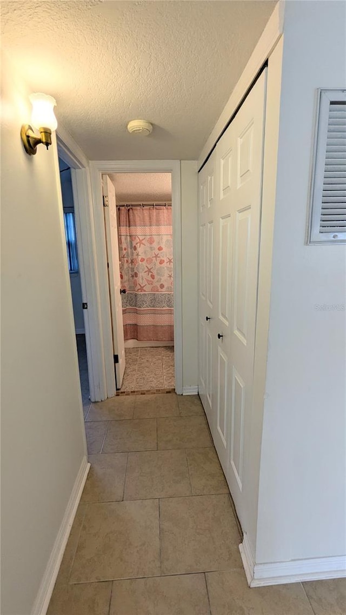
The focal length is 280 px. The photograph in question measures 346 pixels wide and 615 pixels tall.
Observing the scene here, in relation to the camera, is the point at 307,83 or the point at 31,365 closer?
the point at 307,83

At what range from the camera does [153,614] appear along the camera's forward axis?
1066 mm

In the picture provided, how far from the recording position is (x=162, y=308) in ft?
12.8

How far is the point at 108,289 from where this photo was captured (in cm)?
243

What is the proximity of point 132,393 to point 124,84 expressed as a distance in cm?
235

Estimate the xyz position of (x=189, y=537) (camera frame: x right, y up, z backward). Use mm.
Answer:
(80, -1122, -1343)

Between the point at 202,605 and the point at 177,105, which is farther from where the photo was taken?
the point at 177,105

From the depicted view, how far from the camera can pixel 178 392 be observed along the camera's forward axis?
2654 millimetres

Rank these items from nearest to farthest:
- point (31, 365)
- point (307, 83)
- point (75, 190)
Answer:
point (307, 83), point (31, 365), point (75, 190)

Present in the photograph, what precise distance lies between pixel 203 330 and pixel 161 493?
1183mm

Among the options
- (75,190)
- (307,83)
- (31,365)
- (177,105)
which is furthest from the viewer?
(75,190)

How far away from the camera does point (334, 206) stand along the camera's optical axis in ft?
2.86

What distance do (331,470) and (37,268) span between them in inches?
56.4

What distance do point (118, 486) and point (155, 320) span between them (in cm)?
248

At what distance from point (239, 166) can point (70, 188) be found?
3734 millimetres

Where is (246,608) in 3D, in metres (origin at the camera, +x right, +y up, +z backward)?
(0.29, -1.17, -1.08)

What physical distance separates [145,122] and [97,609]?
222cm

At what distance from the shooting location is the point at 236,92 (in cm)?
119

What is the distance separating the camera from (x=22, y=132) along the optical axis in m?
1.05

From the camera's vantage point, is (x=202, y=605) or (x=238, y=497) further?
(x=238, y=497)

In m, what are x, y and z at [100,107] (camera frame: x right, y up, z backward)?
(-0.35, 0.96, -1.33)

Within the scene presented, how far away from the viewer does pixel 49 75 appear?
3.59 ft

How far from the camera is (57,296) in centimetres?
135
